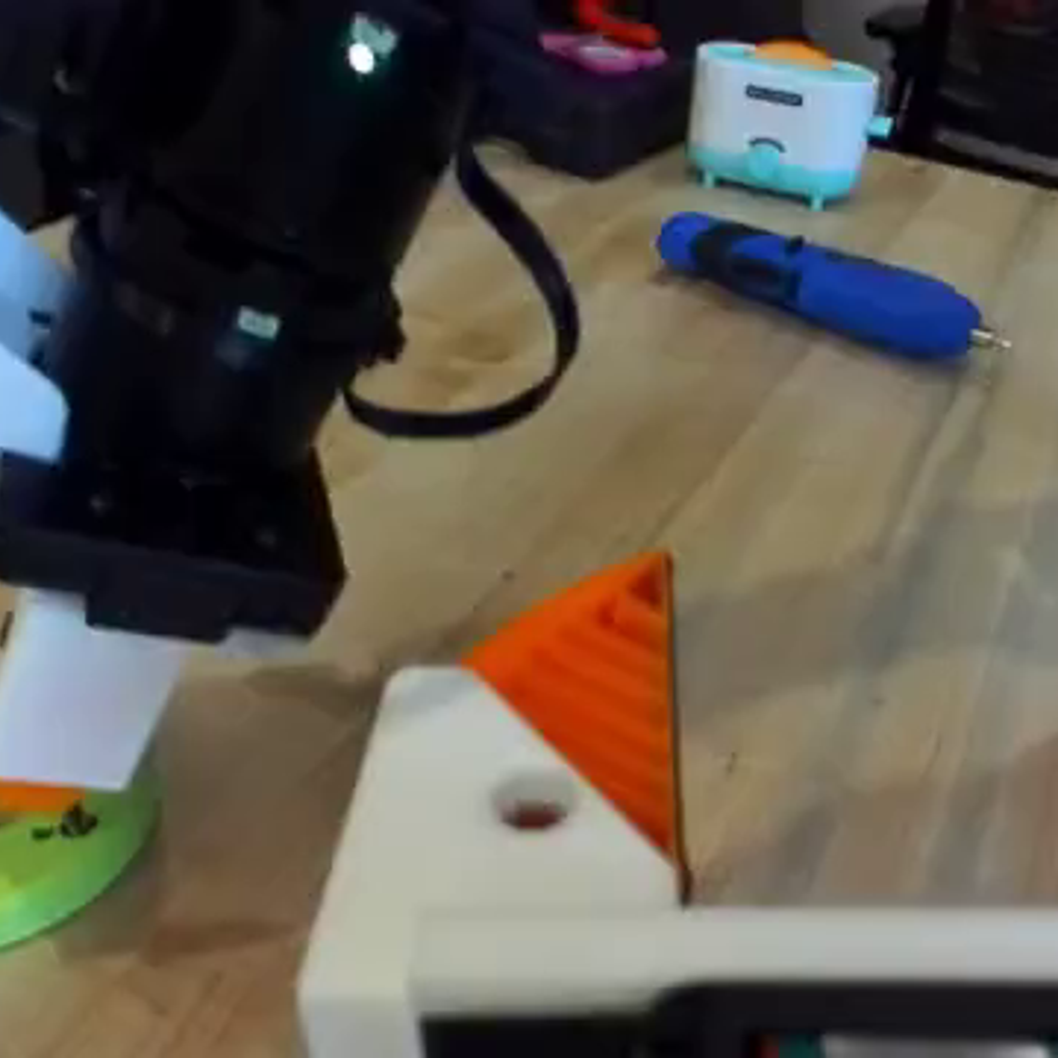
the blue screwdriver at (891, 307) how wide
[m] Best guess: 0.041 m.
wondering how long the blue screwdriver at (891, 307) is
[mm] I'd put the blue screwdriver at (891, 307) at 219 mm.
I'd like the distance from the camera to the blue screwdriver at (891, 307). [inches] 23.8 in, roughly.
